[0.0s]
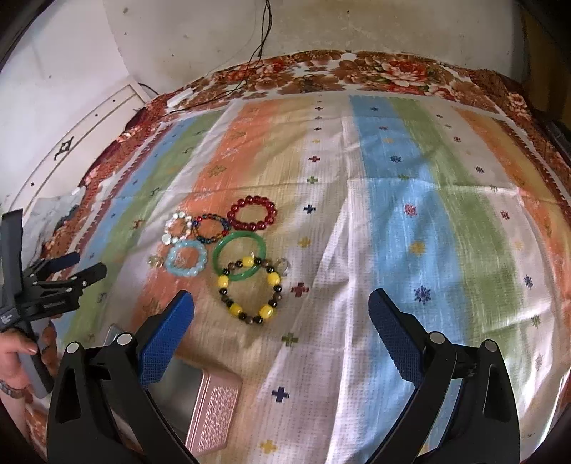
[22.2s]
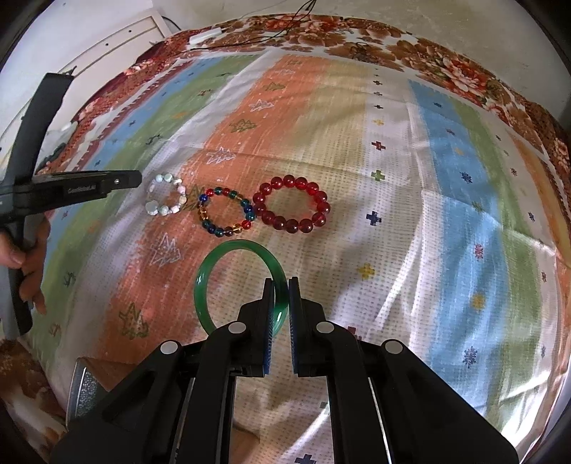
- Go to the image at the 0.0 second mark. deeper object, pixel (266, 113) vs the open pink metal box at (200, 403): pixel (266, 113)
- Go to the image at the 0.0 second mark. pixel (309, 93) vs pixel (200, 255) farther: pixel (309, 93)
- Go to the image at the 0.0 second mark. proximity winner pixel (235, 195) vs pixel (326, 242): pixel (326, 242)
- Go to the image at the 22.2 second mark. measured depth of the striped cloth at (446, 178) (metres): 0.223
